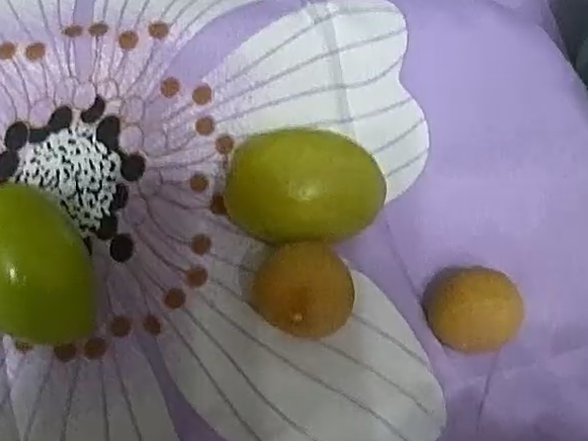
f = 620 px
### From the point of view of a person staring straight into this camera, is the green fruit at (24,269) toward their right or left? Return JSON.
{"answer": "right"}

### With the photo rotated by two full turns, is the yellow-green fruit at (294,182) to the right or left of the green fruit at (24,269)? Return JSON.
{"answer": "right"}

### If the photo were rotated 90 degrees clockwise, which would be further right: the yellow-green fruit at (294,182) or the brown fruit at (300,287)? Return JSON.
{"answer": "the yellow-green fruit"}

### With a dark bar growing down from the image's top, would the green fruit at (24,269) stay uncovered longer than the yellow-green fruit at (294,182)? Return JSON.
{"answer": "yes"}

